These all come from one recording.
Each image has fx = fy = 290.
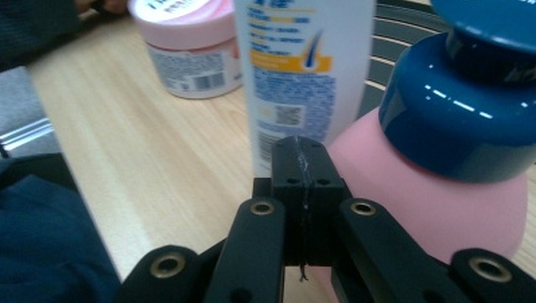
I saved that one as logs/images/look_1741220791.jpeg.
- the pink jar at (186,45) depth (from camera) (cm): 22
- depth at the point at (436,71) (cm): 7
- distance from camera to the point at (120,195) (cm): 20
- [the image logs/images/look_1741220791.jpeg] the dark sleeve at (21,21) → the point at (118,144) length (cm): 18
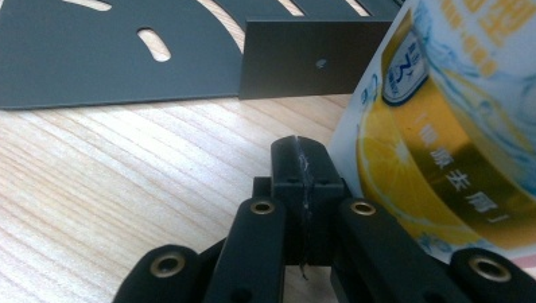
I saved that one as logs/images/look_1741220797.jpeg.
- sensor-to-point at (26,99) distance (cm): 11
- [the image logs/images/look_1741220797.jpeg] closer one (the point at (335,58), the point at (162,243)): point at (162,243)
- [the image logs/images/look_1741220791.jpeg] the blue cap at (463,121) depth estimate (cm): 7
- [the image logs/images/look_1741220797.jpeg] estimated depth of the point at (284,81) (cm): 13
